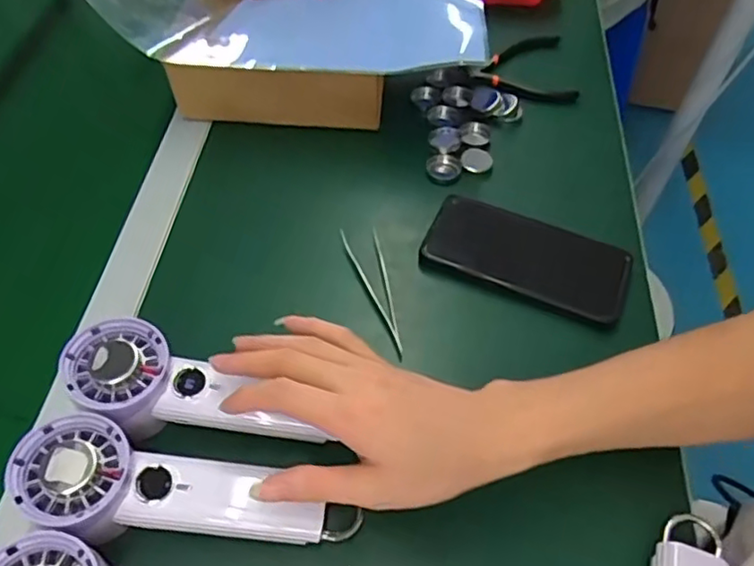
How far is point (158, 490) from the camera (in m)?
0.340
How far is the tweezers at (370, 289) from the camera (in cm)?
47.2
